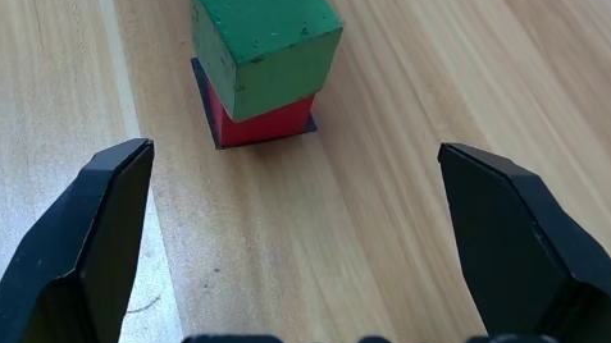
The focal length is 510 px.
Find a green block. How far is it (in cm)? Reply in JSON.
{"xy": [265, 26], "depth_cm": 16.7}
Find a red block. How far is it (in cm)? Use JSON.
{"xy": [285, 120], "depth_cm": 22.3}
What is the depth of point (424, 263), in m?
0.212
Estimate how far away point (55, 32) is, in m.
0.257
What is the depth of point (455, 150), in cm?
12.0
